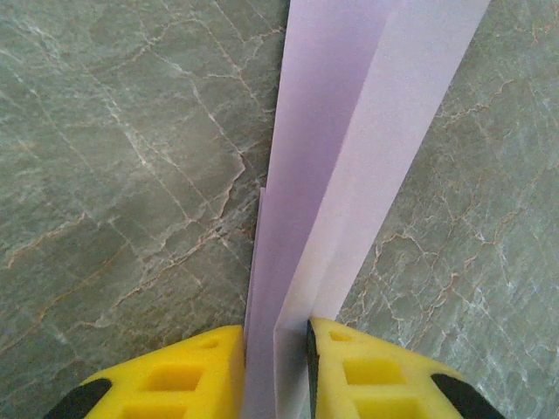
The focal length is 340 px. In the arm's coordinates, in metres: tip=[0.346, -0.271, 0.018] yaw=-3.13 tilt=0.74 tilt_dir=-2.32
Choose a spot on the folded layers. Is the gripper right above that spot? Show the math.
Folded layers: at (349, 157)
Where the gripper would land: (276, 335)
Error right in the image ≈ 0.028 m
Error up in the image ≈ 0.053 m
Image right, in the arm's axes = (cos(yaw), sin(yaw)) = (cos(-3.13), sin(-3.13)) = (-1.000, -0.012)
Image up, in the arm's axes = (-sin(yaw), cos(yaw)) = (0.012, -1.000)
Move = error right · image right + error up · image up = 0.028 · (-1.000, -0.012) + 0.053 · (0.012, -1.000) = (-0.027, -0.053) m
Target = tip + move = (0.346, -0.271) + (-0.027, -0.053) = (0.319, -0.324) m
Length of the move = √((-0.027)² + (-0.053)²) = 0.059 m
Lined up (within 0.02 m)? 0.059 ≥ 0.02, so no
